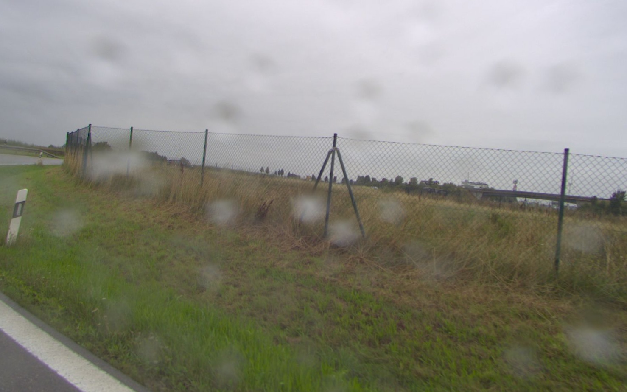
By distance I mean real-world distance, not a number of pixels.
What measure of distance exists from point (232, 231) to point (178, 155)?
10.00ft

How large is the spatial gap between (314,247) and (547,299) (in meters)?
3.24

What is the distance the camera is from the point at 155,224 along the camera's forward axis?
8344mm

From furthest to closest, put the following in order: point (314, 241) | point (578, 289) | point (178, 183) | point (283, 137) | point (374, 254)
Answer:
point (178, 183) > point (283, 137) > point (314, 241) > point (374, 254) > point (578, 289)

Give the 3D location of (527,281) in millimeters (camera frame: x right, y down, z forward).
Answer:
(2740, 1052, 5533)

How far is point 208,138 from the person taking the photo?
29.0 ft

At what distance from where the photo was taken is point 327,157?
6774 millimetres

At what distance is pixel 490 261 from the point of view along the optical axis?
5.83 meters

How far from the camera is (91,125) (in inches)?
505

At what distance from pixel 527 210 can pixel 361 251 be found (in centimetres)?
3695

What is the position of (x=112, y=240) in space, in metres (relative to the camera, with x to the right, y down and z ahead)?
(-3.75, 0.80, 7.66)

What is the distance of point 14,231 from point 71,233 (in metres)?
1.64

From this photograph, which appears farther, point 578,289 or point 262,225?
point 262,225

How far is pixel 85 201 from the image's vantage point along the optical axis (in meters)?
10.6

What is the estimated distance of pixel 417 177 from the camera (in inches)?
240

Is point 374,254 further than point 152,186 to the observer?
No

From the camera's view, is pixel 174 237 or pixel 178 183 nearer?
pixel 174 237

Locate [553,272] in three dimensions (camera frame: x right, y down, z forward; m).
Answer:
(3.06, 0.94, 5.53)

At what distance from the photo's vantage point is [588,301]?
17.3 ft

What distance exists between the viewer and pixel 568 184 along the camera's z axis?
550cm

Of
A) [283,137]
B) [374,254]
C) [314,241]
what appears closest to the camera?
[374,254]

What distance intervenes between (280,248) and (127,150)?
661 centimetres

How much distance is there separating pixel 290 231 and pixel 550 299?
12.6 ft
